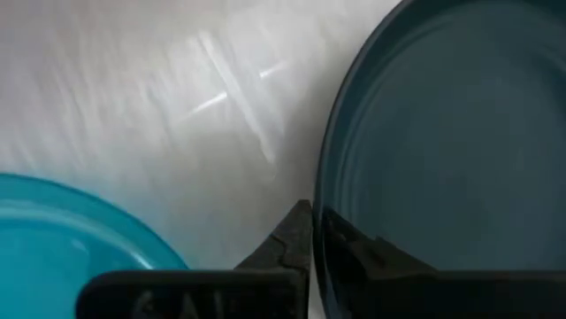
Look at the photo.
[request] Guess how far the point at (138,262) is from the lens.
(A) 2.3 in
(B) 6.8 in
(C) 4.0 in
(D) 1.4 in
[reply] C
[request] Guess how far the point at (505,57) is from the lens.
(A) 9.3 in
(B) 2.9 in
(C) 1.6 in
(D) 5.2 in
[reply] D
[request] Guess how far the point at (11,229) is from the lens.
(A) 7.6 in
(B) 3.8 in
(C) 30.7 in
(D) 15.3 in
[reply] B
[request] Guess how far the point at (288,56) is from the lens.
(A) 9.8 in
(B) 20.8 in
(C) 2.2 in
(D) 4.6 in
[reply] D
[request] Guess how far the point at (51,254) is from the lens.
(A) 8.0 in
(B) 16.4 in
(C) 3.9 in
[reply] C
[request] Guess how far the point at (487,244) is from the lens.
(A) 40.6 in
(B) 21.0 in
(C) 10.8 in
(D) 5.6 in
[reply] D
